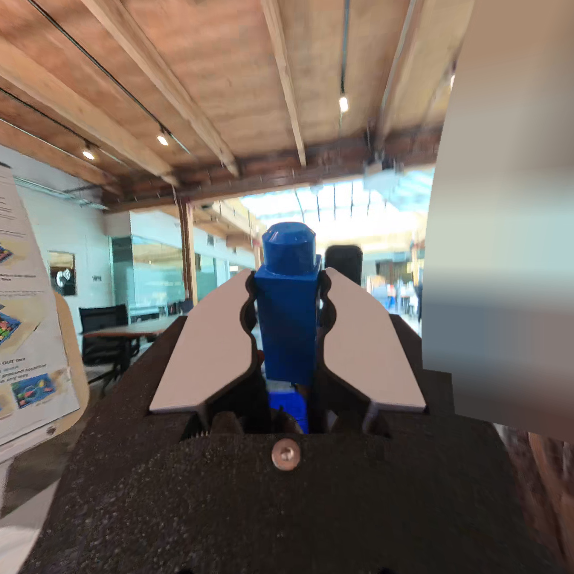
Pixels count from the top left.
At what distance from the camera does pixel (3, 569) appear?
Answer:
Roughly 12.1 inches
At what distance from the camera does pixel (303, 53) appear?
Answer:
Roughly 98.4 inches
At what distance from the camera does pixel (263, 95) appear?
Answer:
Roughly 117.4 inches
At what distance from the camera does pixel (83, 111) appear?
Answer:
Roughly 112.4 inches
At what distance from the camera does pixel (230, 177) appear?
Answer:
Roughly 182.1 inches
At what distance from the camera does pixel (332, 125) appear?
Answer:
Roughly 142.8 inches
